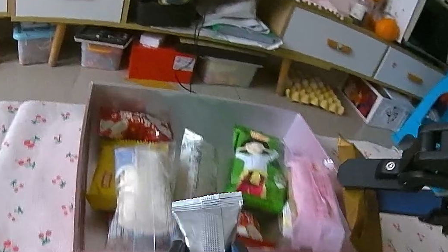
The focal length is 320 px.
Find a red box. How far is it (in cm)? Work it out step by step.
Position in the image: (161, 64)
Opposite edges: (128, 59), (193, 67)
Apparent size = √((193 - 128)² + (67 - 59)²) = 65 px
True size ≈ 22.2 cm
Depth = focal length × true size / apparent size = 320 × 22.2 / 65 = 109.3 cm
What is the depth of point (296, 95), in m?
1.245
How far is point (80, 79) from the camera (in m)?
0.981
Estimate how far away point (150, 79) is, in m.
1.061
